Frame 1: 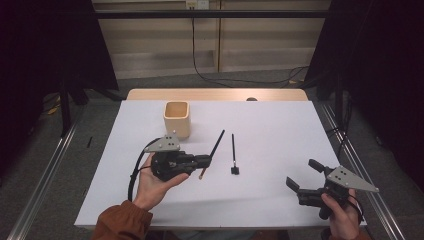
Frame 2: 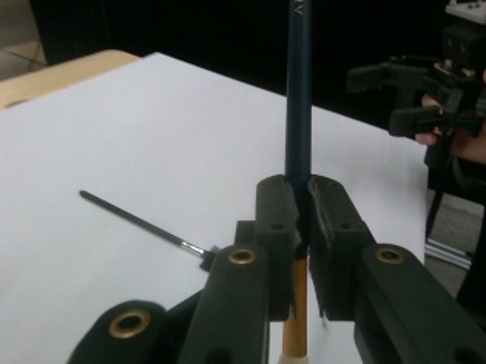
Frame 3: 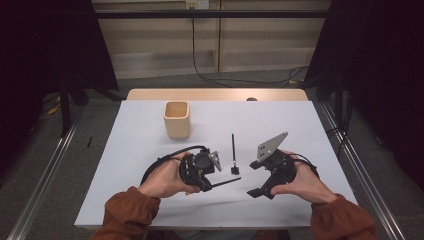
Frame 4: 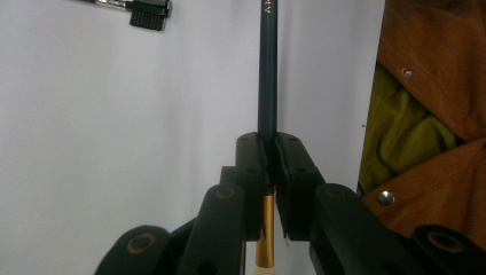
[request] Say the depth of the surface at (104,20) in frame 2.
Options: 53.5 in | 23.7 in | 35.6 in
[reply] 53.5 in
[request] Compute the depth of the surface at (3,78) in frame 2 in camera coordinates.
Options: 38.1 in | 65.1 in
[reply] 65.1 in
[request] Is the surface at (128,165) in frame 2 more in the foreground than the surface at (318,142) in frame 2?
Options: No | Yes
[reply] Yes
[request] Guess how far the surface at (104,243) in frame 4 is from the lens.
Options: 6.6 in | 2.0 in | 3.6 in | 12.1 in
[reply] 6.6 in
